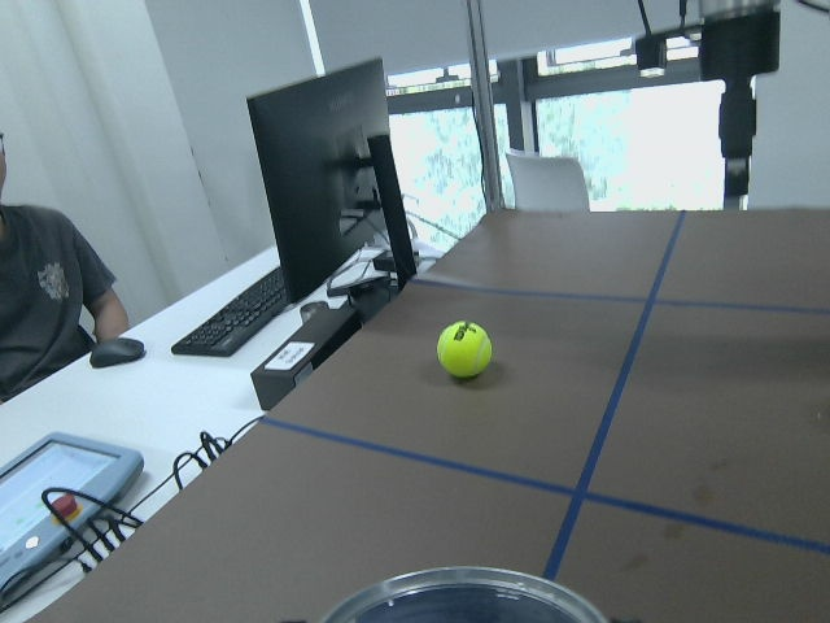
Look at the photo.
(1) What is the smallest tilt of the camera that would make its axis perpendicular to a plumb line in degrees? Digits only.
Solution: 25
